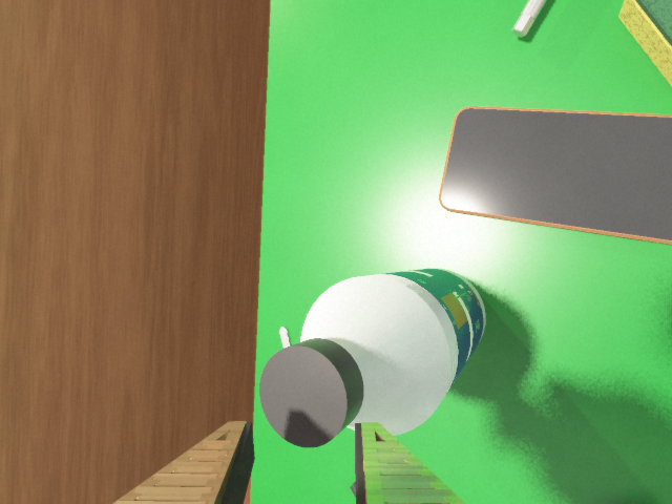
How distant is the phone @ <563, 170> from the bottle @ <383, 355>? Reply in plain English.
distance from the bottle @ <383, 355> to the phone @ <563, 170> is roughly 18.5 centimetres
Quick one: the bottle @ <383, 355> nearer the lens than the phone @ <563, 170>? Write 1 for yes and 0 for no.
1
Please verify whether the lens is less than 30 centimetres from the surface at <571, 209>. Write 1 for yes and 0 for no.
1
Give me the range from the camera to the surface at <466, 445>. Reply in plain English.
The range from the camera to the surface at <466, 445> is 28.6 centimetres.
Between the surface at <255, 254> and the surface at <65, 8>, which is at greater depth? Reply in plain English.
Measured from the camera, the farther of the surface at <255, 254> and the surface at <65, 8> is the surface at <255, 254>.
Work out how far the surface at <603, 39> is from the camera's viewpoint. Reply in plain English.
The surface at <603, 39> lies at roughly 25.4 centimetres from the camera.
